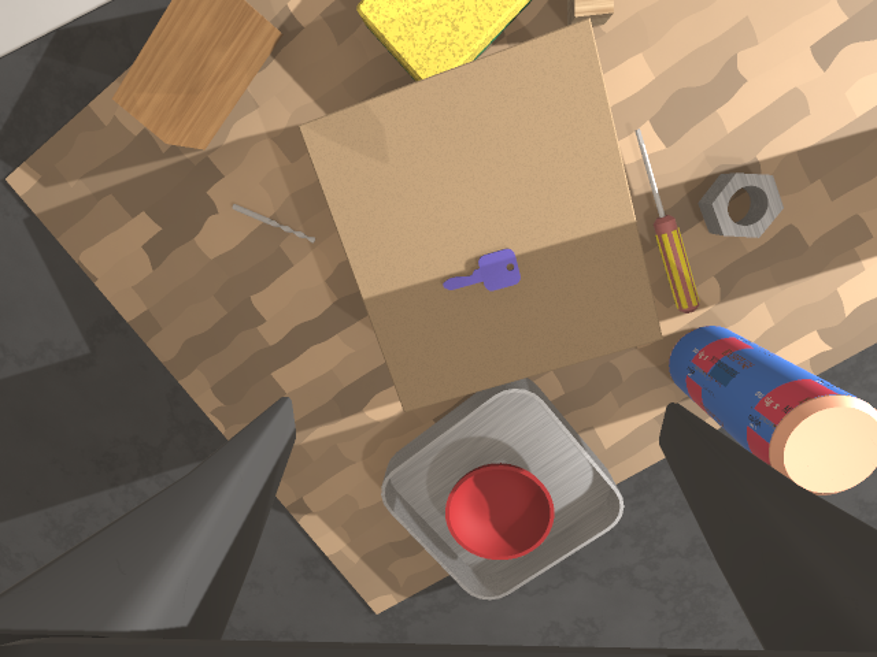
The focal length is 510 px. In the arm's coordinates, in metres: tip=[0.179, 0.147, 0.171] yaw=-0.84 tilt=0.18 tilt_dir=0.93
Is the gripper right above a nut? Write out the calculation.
Nut: pixel (758, 208)
Where the gripper would land: (471, 307)
Error right in the picture ~ 0.185 m
Error up in the picture ~ 0.052 m
Picture right, in the arm's axes = (cos(yaw), sin(yaw)) = (cos(-0.84), sin(-0.84)) = (0.667, -0.745)
Picture up, in the arm's axes = (-sin(yaw), cos(yaw)) = (0.745, 0.667)
Move = error right * picture right + error up * picture up = 0.185 * (0.667, -0.745) + 0.052 * (0.745, 0.667) = (0.162, -0.103) m
Goal = tip + move = (0.179, 0.147) + (0.162, -0.103) = (0.341, 0.044) m
Distance to move = sqrt(0.162**2 + (-0.103)**2) = 0.192 m
Lined up (within 0.02 m)? 0.192 >= 0.02, so no
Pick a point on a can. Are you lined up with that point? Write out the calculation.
Can: pixel (777, 409)
Where the gripper would land: (471, 307)
Error right in the picture ~ 0.149 m
Error up in the picture ~ -0.040 m
Picture right, in the arm's axes = (cos(yaw), sin(yaw)) = (cos(-0.84), sin(-0.84)) = (0.667, -0.745)
Picture up, in the arm's axes = (-sin(yaw), cos(yaw)) = (0.745, 0.667)
Move = error right * picture right + error up * picture up = 0.149 * (0.667, -0.745) + (-0.040) * (0.745, 0.667) = (0.070, -0.138) m
Goal = tip + move = (0.179, 0.147) + (0.070, -0.138) = (0.249, 0.009) m
Distance to move = sqrt(0.070**2 + (-0.138)**2) = 0.155 m
Lined up (within 0.02 m)? 0.155 >= 0.02, so no
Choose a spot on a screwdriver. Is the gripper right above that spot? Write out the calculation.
Screwdriver: pixel (672, 248)
Where the gripper would land: (471, 307)
Error right in the picture ~ 0.132 m
Error up in the picture ~ 0.026 m
Picture right, in the arm's axes = (cos(yaw), sin(yaw)) = (cos(-0.84), sin(-0.84)) = (0.667, -0.745)
Picture up, in the arm's axes = (-sin(yaw), cos(yaw)) = (0.745, 0.667)
Move = error right * picture right + error up * picture up = 0.132 * (0.667, -0.745) + 0.026 * (0.745, 0.667) = (0.107, -0.081) m
Goal = tip + move = (0.179, 0.147) + (0.107, -0.081) = (0.286, 0.066) m
Distance to move = sqrt(0.107**2 + (-0.081)**2) = 0.134 m
Lined up (within 0.02 m)? 0.134 >= 0.02, so no
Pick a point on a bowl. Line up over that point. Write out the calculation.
Bowl: pixel (499, 512)
Where the gripper would land: (471, 307)
Error right in the picture ~ 0.028 m
Error up in the picture ~ -0.184 m
Picture right, in the arm's axes = (cos(yaw), sin(yaw)) = (cos(-0.84), sin(-0.84)) = (0.667, -0.745)
Picture up, in the arm's axes = (-sin(yaw), cos(yaw)) = (0.745, 0.667)
Move = error right * picture right + error up * picture up = 0.028 * (0.667, -0.745) + (-0.184) * (0.745, 0.667) = (-0.118, -0.144) m
Goal = tip + move = (0.179, 0.147) + (-0.118, -0.144) = (0.061, 0.003) m
Distance to move = sqrt((-0.118)**2 + (-0.144)**2) = 0.186 m
Lined up to begin with (within 0.02 m)? 0.186 >= 0.02, so no
